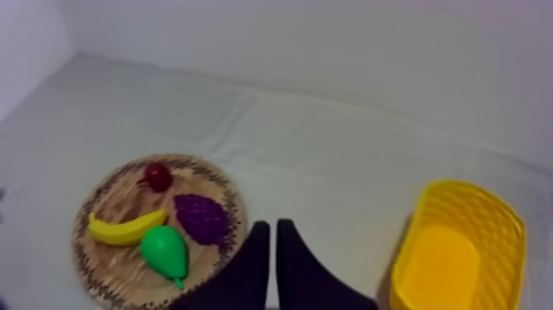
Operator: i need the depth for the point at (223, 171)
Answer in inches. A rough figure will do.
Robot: 21 inches, roughly.
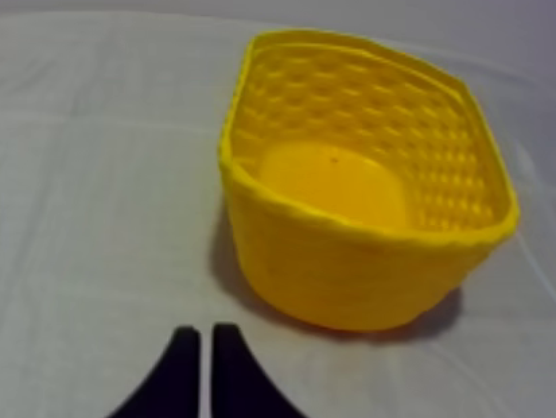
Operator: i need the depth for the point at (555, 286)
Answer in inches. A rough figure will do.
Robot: 16 inches, roughly.
